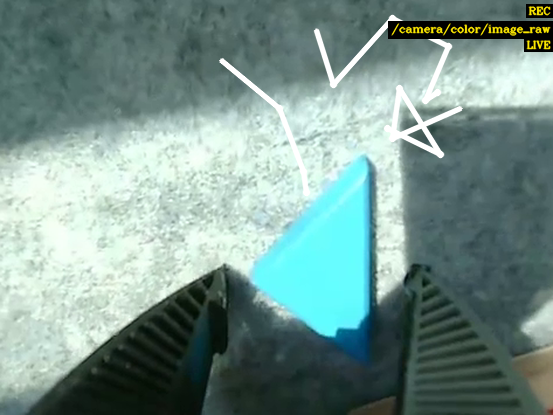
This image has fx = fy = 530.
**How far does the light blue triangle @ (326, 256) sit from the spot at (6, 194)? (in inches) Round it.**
3 inches.

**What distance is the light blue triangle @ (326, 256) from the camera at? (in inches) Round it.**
4 inches.

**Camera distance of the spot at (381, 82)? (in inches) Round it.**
4 inches.

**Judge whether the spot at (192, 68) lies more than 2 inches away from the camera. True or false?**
True.

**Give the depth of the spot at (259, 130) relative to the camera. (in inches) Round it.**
4 inches.

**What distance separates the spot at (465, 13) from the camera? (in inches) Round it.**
4 inches.

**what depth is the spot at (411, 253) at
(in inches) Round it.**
5 inches.

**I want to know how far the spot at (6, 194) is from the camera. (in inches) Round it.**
4 inches.

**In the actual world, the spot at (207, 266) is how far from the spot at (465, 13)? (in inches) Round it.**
3 inches.

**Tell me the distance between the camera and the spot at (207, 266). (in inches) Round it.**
5 inches.

